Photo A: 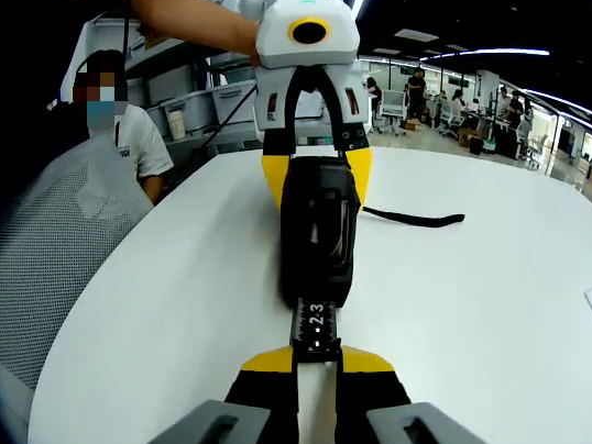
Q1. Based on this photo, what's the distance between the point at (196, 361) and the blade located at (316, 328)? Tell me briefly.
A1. Roughly 8.2 cm in a straight line.

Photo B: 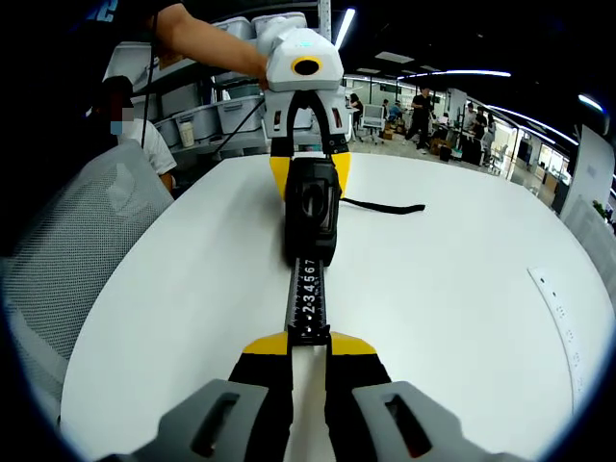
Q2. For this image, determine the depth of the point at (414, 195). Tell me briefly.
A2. Close to 31.1 cm.

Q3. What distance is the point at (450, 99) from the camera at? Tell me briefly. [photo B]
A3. It's 382.7 cm away.

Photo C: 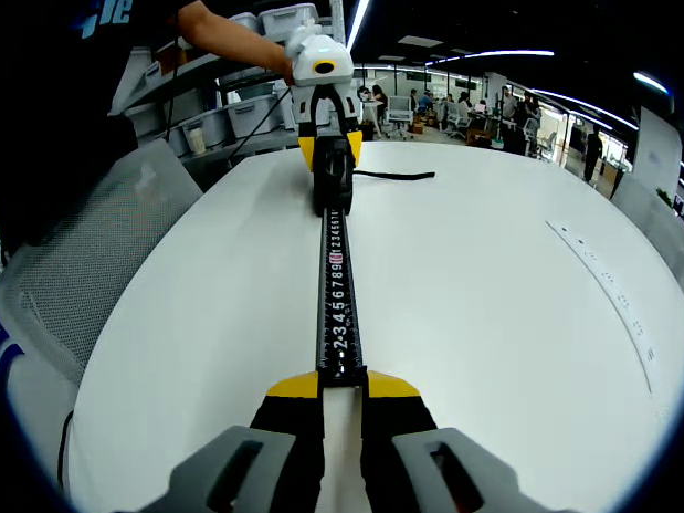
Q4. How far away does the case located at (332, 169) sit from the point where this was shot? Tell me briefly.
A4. Estimated at 24.1 cm.

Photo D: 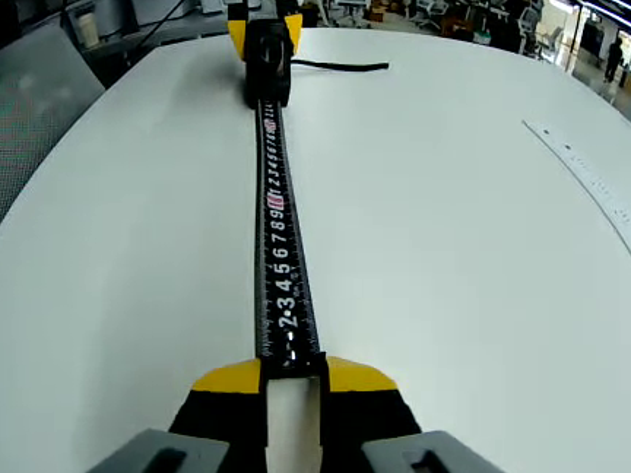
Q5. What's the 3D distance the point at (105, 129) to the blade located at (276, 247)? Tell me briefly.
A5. roughly 27.3 cm

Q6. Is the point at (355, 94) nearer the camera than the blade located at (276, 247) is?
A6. no

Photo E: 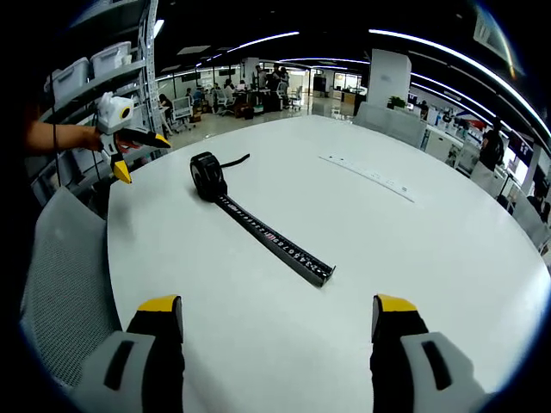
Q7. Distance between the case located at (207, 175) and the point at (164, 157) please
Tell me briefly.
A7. ~41.0 cm

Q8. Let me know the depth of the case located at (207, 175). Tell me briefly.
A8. Around 31.5 cm.

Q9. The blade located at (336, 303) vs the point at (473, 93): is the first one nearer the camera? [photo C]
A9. yes

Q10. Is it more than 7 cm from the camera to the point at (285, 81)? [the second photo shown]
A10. yes

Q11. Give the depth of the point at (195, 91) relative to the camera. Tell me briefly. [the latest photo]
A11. I'd say 458.6 cm.

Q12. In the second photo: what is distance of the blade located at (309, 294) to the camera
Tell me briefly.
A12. Somewhere near 14.8 cm.

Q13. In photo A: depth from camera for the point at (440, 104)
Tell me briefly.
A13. The camera is 390.4 cm from the point at (440, 104).

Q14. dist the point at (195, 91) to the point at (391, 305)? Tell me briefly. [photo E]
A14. Somewhere around 667.2 cm.

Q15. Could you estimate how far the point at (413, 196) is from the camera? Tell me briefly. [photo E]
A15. I'd say 36.8 cm.

